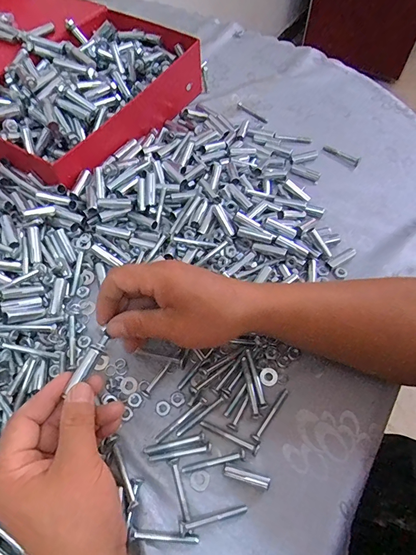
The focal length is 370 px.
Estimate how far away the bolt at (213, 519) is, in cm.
29.6
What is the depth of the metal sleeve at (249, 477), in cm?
31.2
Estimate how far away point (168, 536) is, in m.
0.286
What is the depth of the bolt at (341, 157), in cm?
51.7
